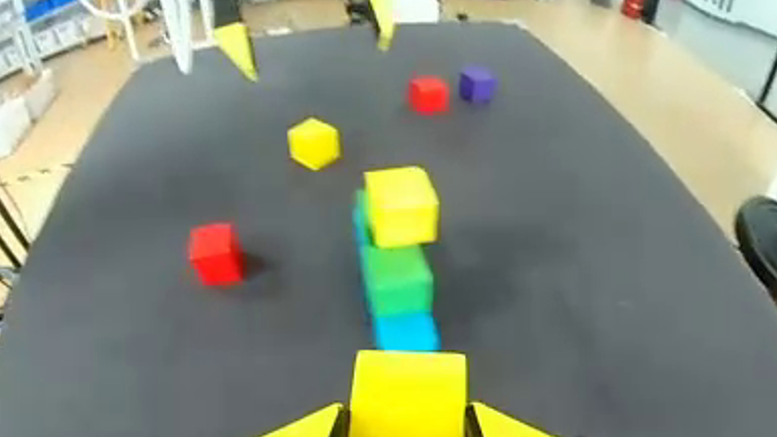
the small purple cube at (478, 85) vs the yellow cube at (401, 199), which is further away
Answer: The small purple cube.
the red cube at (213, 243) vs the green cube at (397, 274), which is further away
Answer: The red cube.
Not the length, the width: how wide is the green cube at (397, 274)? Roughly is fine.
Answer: Around 34 mm.
